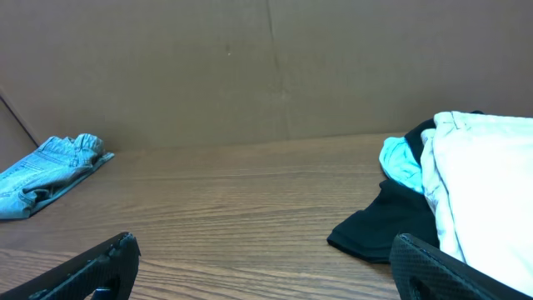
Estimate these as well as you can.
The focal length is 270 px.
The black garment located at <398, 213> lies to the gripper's right.
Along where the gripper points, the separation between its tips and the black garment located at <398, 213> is 208 millimeters.
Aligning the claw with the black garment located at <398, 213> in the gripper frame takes 171 millimeters right and 147 millimeters down.
